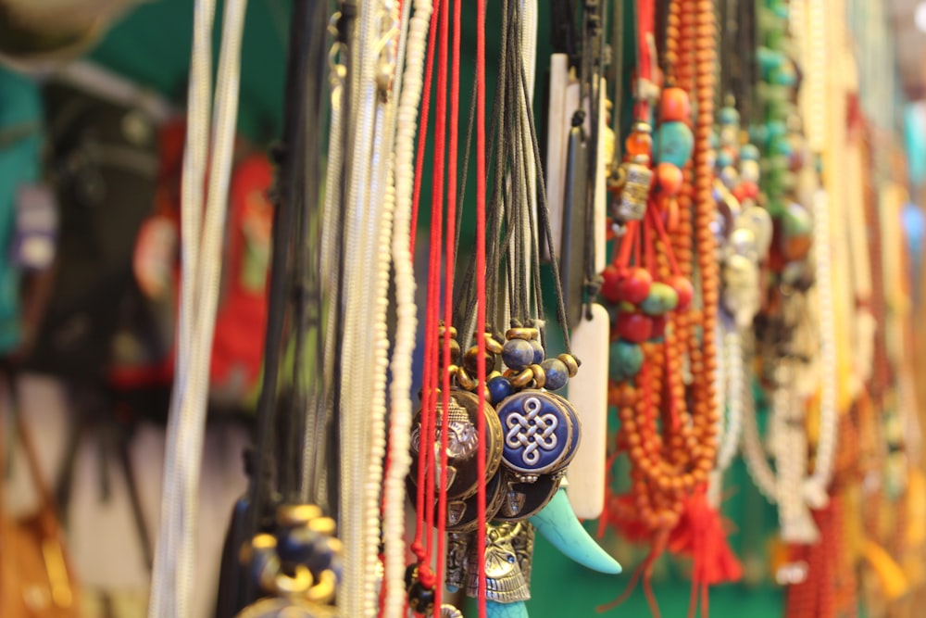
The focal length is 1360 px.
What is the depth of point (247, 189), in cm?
66.8
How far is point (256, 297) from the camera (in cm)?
65.6
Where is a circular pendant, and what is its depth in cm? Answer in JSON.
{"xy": [461, 443], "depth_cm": 37.1}
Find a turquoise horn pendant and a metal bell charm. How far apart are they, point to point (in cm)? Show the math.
Turquoise horn pendant: pixel (572, 536), depth ≈ 40.3 cm
Metal bell charm: pixel (634, 190), depth ≈ 46.1 cm
Difference in the image plane ≈ 11.0 cm
Depth difference = 46.1 - 40.3 = 5.8 cm
Distance = √(difference in the image plane² + depth difference²) = √(11.0² + 5.8²) = 12.4 cm
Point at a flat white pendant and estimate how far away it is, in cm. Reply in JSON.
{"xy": [590, 414], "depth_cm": 42.6}
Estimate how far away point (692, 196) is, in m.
0.507
